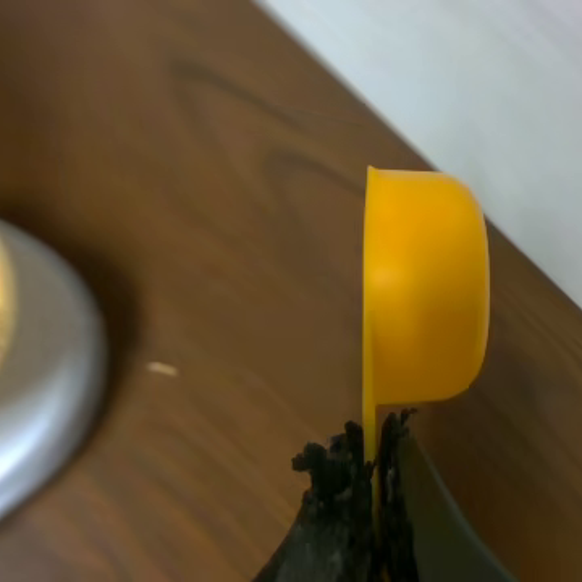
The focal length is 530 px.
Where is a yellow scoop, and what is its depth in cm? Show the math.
Position in the image: (424, 249)
Edge pixels: (364, 314), (487, 316)
Apparent size = √((487 - 364)² + (316 - 314)²) = 123 px
True size ≈ 2.5 cm
Depth = focal length · true size / apparent size = 530 · 2.5 / 123 = 10.8 cm
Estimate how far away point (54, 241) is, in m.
0.29
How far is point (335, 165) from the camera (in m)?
0.39
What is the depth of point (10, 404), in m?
0.22
